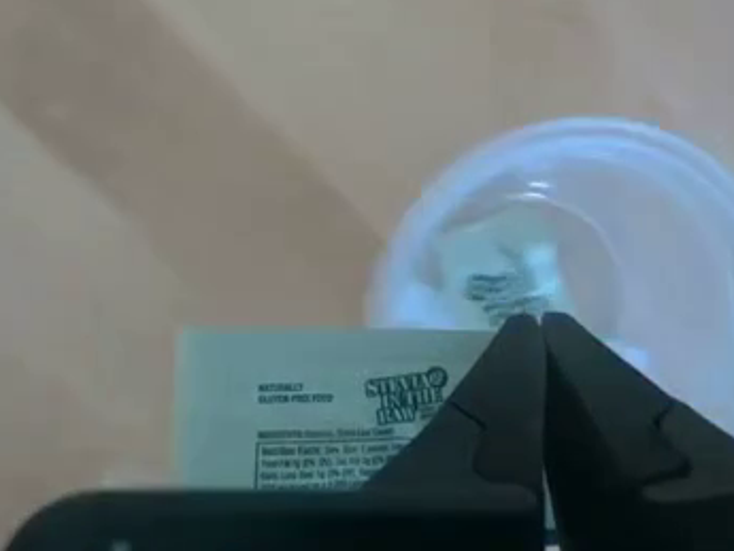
[request] Along the viewing direction, how far away is the point at [694, 198]?
[reply] 16.9 centimeters
[request] What depth does the camera see the packet at [498, 273] at?
[reply] 21.0 centimeters
[request] The point at [611, 364] and the packet at [498, 273]: distance?
[reply] 12.7 centimeters
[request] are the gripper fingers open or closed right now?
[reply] The gripper looks closed, with the two black finger tips together.
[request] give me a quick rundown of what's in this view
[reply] A wrist-mounted view looks down at a light wood-look surface with black gripper fingers at the bottom. A pale green Stevia In The Raw packet is by the fingers, partly hidden by them. To the right is a clear round plastic container with a similar pale printed packet in it, a bit blurry.
[request] Are the camera and the point at [464, 207] less than 51 centimeters apart? (Y/N)
[reply] Y
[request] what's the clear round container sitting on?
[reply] a light wood-look surface
